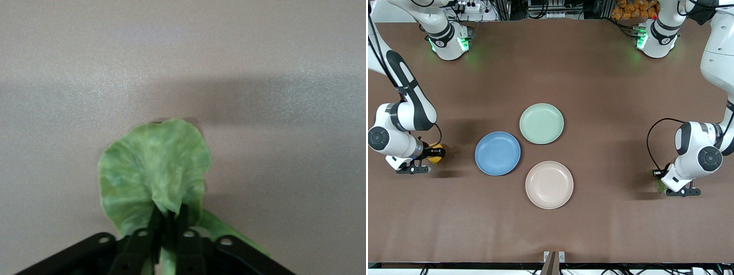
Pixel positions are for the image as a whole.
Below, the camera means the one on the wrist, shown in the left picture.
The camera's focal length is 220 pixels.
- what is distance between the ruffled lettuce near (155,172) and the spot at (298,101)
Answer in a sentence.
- Measured in 3D, the distance from the ruffled lettuce near (155,172) to the spot at (298,101) is 101mm.
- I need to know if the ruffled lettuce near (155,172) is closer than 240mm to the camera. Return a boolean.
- true
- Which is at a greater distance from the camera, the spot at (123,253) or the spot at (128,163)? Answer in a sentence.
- Seen from the camera, of the spot at (123,253) and the spot at (128,163) the further one is the spot at (128,163).
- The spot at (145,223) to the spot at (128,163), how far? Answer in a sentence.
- The real-world distance between the spot at (145,223) and the spot at (128,163) is approximately 41mm.
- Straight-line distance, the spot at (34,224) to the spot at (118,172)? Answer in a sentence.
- The spot at (118,172) lies at a distance from the spot at (34,224) of about 77mm.
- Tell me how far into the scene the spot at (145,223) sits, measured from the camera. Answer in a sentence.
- From the lens, the spot at (145,223) is about 144mm away.
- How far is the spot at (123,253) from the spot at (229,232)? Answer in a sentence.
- The distance of the spot at (123,253) from the spot at (229,232) is about 79mm.
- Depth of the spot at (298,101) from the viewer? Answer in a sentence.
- The spot at (298,101) is at a depth of 140mm.
